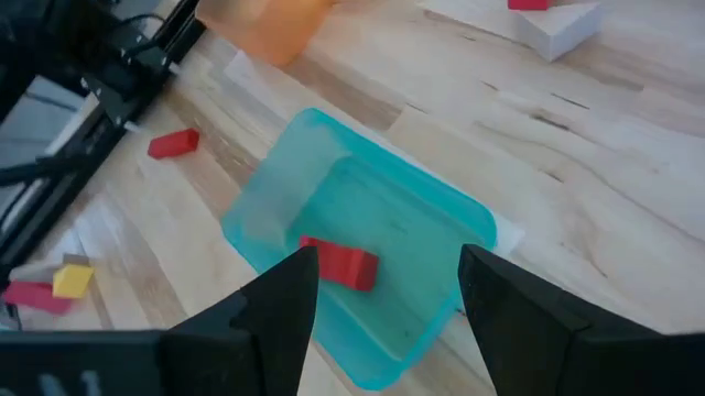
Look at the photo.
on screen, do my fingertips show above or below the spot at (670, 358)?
Above.

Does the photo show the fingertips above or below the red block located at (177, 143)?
Below.

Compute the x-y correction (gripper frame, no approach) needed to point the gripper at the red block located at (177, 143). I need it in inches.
9.4 to the left, then 1.4 down

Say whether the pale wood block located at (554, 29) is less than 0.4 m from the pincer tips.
Yes.

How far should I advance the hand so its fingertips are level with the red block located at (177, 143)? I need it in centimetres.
34.5

